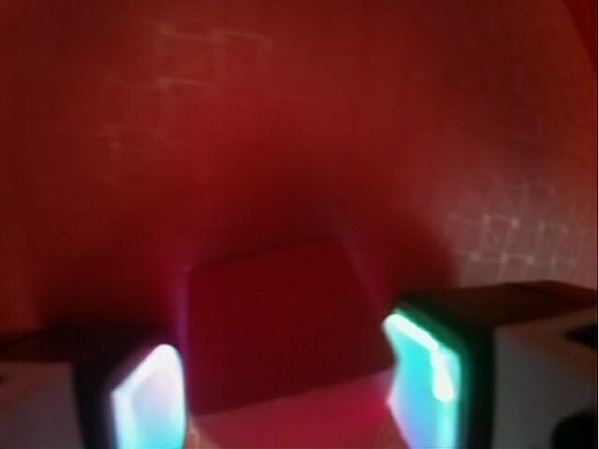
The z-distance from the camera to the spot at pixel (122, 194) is 0.06 m.
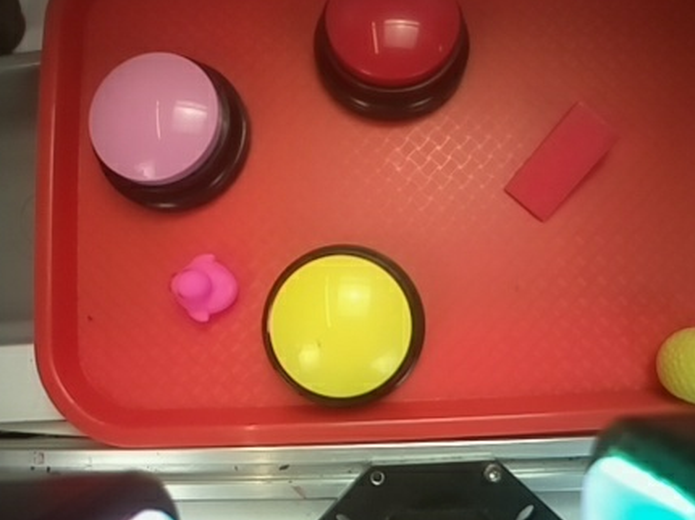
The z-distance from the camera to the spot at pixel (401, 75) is 0.28 m.
